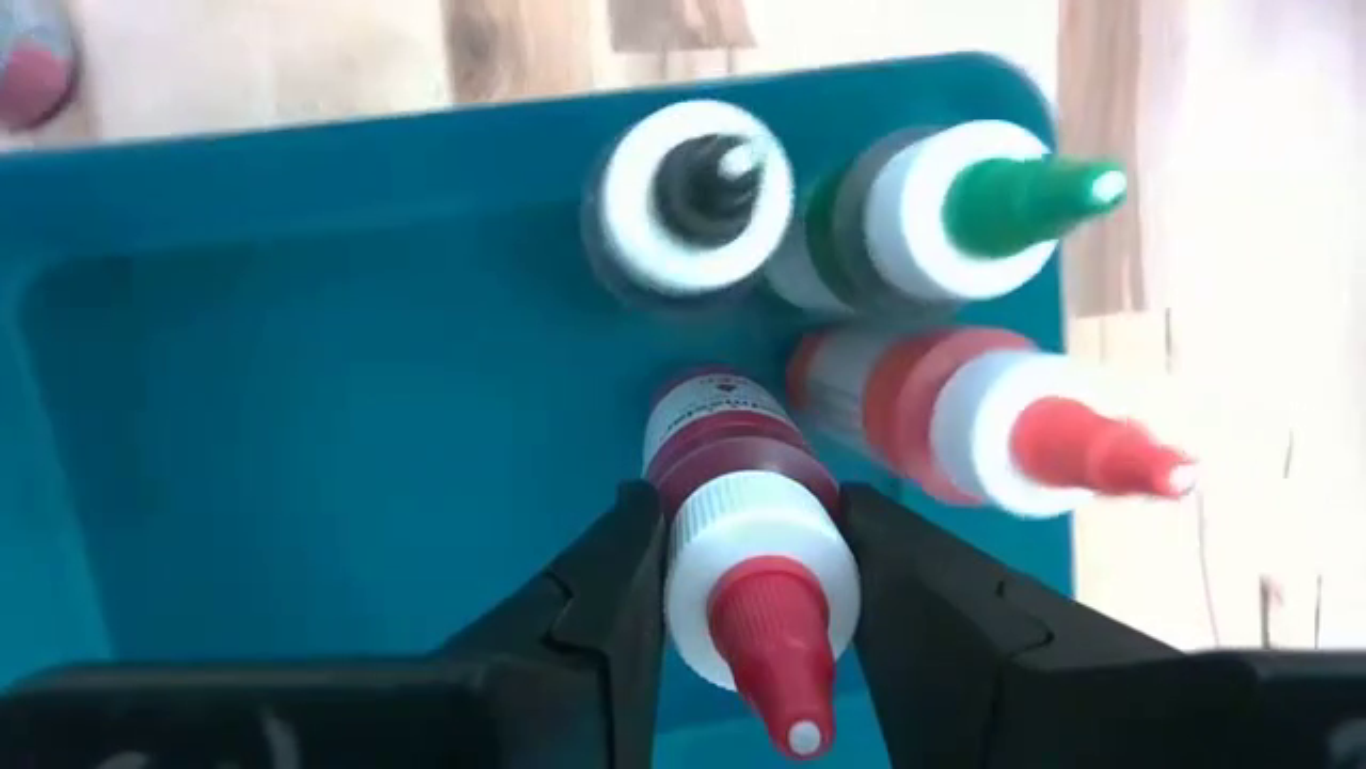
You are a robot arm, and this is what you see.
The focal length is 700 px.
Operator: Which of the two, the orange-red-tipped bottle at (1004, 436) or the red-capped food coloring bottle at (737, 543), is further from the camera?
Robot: The orange-red-tipped bottle
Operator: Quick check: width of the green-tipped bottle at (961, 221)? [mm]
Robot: 11 millimeters
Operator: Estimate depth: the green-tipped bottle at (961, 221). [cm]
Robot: 10.2 centimeters
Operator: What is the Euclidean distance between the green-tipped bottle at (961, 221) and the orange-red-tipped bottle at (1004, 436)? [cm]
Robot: 3.5 centimeters
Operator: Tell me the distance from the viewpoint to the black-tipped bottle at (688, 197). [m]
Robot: 0.096 meters
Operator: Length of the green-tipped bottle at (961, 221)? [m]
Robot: 0.025 meters
